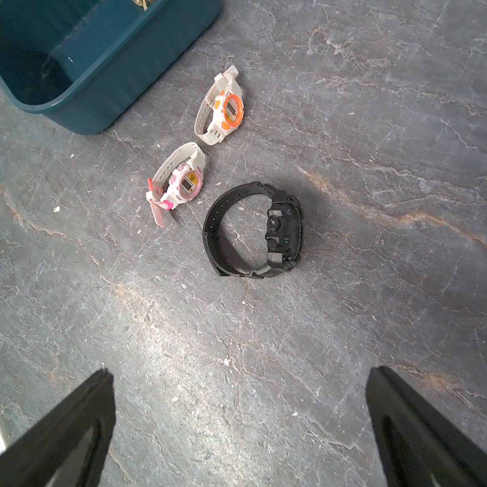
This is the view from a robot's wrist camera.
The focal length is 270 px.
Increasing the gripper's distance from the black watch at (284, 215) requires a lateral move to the left.
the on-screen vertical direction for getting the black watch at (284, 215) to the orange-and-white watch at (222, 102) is up
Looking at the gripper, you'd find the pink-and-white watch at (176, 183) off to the left in this shot.
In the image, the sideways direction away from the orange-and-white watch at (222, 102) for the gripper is right.
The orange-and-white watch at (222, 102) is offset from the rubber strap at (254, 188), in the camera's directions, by 28 millimeters to the left, 73 millimeters up and 15 millimeters forward.
